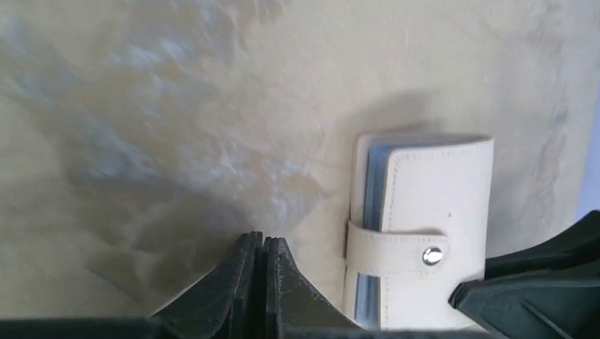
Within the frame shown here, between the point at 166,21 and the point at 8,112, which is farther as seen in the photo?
the point at 166,21

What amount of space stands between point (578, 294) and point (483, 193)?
0.278 feet

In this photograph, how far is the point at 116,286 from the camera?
0.12m

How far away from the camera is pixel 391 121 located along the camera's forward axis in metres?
0.21

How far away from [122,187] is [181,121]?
2.8 cm

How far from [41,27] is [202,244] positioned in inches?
3.23

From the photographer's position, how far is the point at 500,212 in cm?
33.5

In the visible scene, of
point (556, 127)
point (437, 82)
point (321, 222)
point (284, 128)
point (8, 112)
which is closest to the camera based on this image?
point (8, 112)

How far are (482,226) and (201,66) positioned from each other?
16.1 cm

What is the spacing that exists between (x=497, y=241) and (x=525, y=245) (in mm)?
85

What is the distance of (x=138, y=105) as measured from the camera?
0.381 ft

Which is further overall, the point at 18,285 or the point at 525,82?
the point at 525,82

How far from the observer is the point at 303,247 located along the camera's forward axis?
176mm

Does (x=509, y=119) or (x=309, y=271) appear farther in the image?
(x=509, y=119)

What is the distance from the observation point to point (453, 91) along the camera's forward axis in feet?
0.81

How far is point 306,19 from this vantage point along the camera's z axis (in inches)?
6.14

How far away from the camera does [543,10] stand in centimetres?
32.4

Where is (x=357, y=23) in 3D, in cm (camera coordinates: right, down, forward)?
(2.6, -6.5, 17.7)

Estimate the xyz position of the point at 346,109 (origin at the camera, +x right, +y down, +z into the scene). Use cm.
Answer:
(2.1, -2.7, 18.0)

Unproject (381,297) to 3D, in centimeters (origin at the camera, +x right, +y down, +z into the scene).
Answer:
(3.9, 6.1, 18.7)

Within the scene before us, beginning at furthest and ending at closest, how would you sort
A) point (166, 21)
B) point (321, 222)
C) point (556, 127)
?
point (556, 127), point (321, 222), point (166, 21)

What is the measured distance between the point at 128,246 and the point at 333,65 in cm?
10.9

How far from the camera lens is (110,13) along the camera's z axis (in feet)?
0.35
